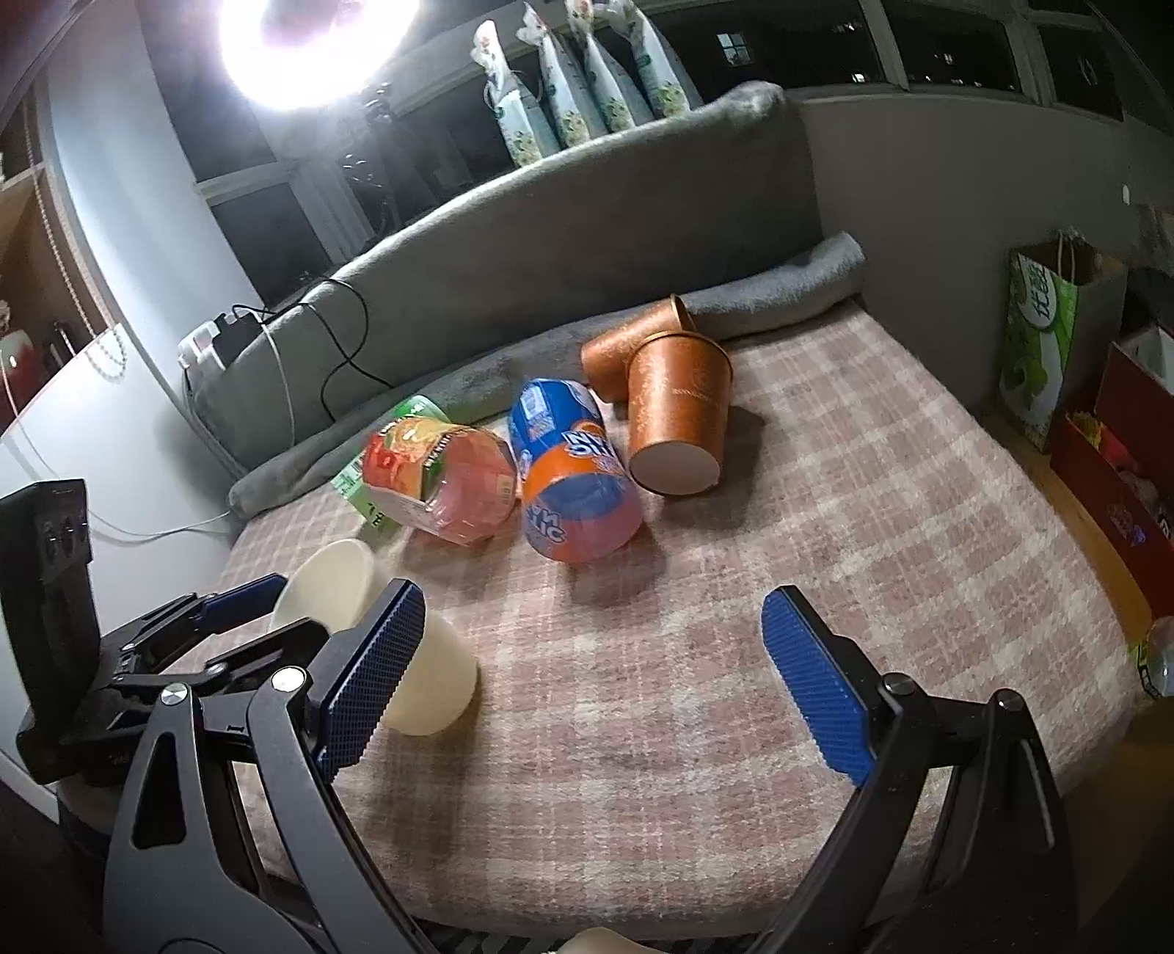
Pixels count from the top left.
Prompt: How far is the copper paper cup @ <679, 376> from me, looking through this camera (cm)?
Response: About 25.5 centimeters.

Prompt: From this photo, how wide is the copper paper cup @ <679, 376> (cm)?
Response: Just about 5.7 centimeters.

Prompt: Need to know how long the copper paper cup @ <679, 376> is before moving on. [cm]
Response: I'd say 10.2 centimeters.

